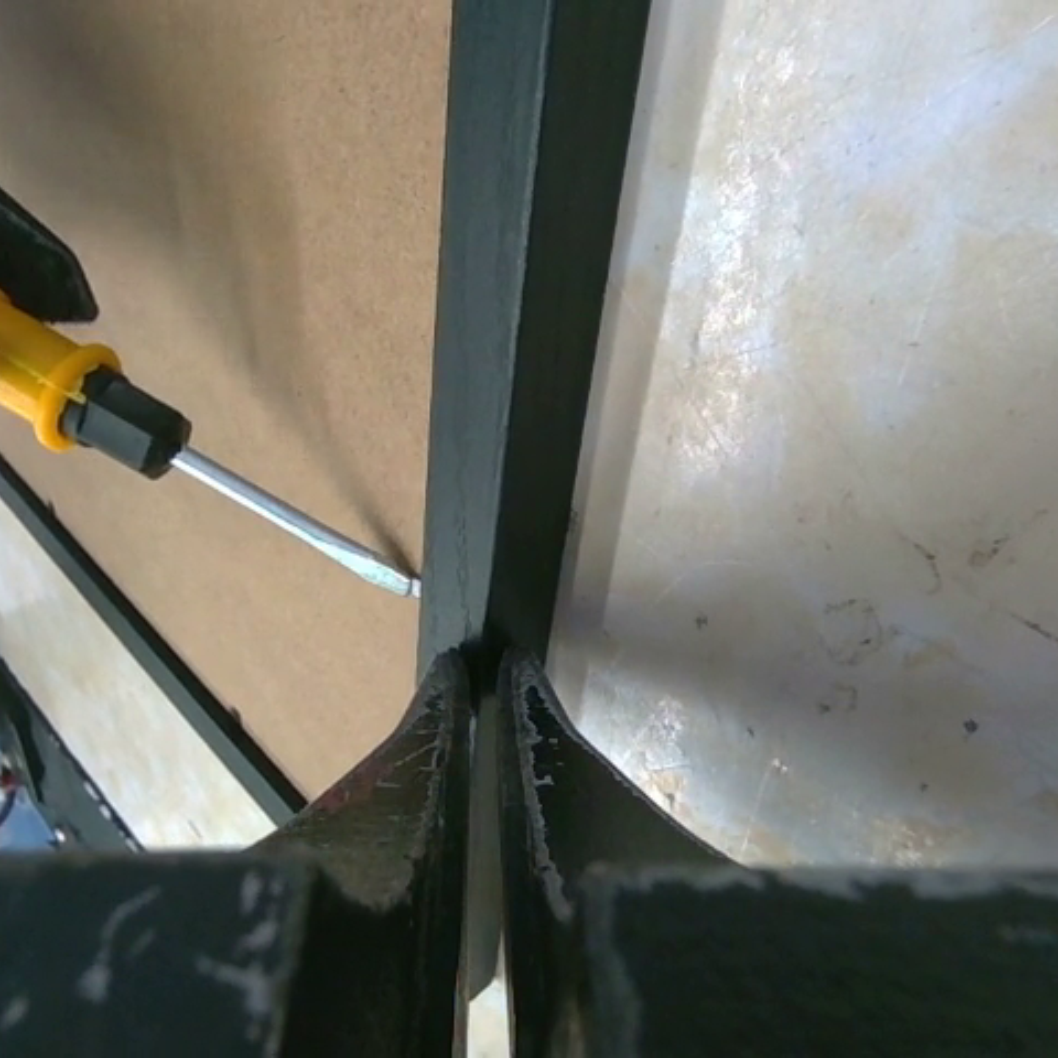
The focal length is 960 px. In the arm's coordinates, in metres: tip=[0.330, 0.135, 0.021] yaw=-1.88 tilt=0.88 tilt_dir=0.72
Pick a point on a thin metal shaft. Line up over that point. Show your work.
Thin metal shaft: at (351, 556)
Where the gripper would land: (541, 640)
Offset right in the image: about -0.035 m
Offset up in the image: about 0.007 m
Image right, in the arm's axes = (cos(yaw), sin(yaw)) = (cos(-1.88), sin(-1.88)) = (-0.304, -0.953)
Image up, in the arm's axes = (-sin(yaw), cos(yaw)) = (0.953, -0.304)
Move = offset right * image right + offset up * image up = -0.035 * (-0.304, -0.953) + 0.007 * (0.953, -0.304) = (0.017, 0.031) m
Goal = tip + move = (0.330, 0.135) + (0.017, 0.031) = (0.347, 0.166) m
Distance to move = sqrt(0.017^2 + 0.031^2) = 0.035 m
Lined up to begin with (within 0.02 m)? 0.035 >= 0.02, so no
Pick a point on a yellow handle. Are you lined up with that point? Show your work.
Yellow handle: at (40, 364)
Where the gripper would land: (541, 640)
Offset right in the image: about -0.073 m
Offset up in the image: about 0.040 m
Image right, in the arm's axes = (cos(yaw), sin(yaw)) = (cos(-1.88), sin(-1.88)) = (-0.304, -0.953)
Image up, in the arm's axes = (-sin(yaw), cos(yaw)) = (0.953, -0.304)
Move = offset right * image right + offset up * image up = -0.073 * (-0.304, -0.953) + 0.040 * (0.953, -0.304) = (0.060, 0.057) m
Goal = tip + move = (0.330, 0.135) + (0.060, 0.057) = (0.390, 0.192) m
Distance to move = sqrt(0.060^2 + 0.057^2) = 0.083 m
Lined up (within 0.02 m)? 0.083 >= 0.02, so no
